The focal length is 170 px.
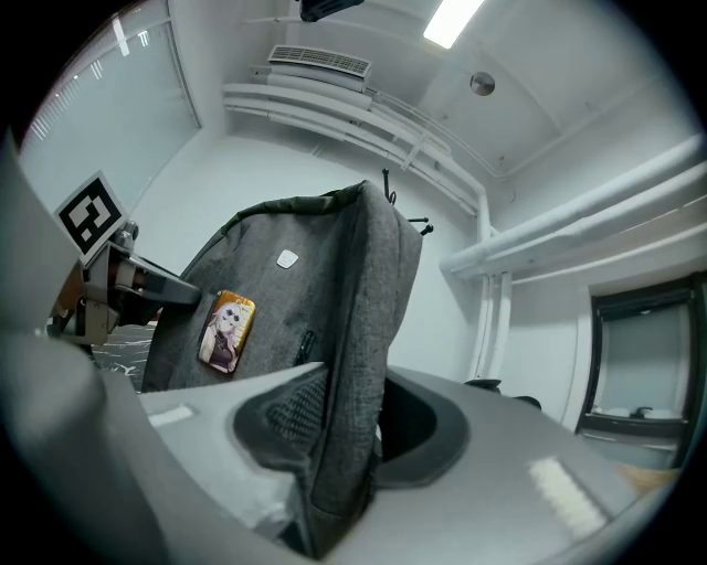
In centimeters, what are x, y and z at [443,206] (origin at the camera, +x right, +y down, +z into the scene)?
(103.9, -85.7, 171.9)

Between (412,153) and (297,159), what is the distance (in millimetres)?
1063

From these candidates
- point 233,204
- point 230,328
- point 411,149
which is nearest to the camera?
point 230,328

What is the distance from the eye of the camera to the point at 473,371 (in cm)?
109.0

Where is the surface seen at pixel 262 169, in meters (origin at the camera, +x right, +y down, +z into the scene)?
(-0.842, -1.016, 1.245)

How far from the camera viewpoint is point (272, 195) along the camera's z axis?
48.27 inches

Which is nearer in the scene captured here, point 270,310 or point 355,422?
point 355,422

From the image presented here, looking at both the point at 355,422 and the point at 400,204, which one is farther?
the point at 400,204

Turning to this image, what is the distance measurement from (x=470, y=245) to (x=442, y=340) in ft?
3.839

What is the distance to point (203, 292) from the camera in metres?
0.155

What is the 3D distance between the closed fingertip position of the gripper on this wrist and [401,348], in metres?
1.327

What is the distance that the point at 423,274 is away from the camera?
4.810ft

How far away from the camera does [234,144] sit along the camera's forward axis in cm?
122.1

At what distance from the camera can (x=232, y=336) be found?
0.425 ft

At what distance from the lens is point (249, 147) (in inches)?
49.27

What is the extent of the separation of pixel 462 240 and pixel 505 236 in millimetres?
858

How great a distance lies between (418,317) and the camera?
136.7cm

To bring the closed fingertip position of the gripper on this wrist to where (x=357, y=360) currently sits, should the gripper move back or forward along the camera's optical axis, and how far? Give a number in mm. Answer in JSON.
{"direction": "back", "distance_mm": 23}

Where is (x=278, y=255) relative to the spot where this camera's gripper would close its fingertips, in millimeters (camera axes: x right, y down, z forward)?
(-73, -79, 61)

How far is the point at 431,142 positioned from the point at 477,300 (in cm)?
167.3

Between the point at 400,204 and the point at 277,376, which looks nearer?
the point at 277,376

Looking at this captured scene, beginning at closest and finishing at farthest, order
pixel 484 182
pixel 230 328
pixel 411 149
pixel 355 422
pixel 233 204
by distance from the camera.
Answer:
pixel 355 422
pixel 230 328
pixel 233 204
pixel 411 149
pixel 484 182

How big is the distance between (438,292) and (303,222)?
1.554 meters

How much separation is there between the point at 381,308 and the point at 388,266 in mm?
27

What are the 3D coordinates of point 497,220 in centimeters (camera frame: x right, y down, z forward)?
(140.2, -59.0, 128.4)

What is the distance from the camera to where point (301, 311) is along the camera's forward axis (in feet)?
0.460

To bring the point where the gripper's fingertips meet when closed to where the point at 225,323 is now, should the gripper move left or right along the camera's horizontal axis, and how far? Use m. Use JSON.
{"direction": "left", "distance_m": 0.114}
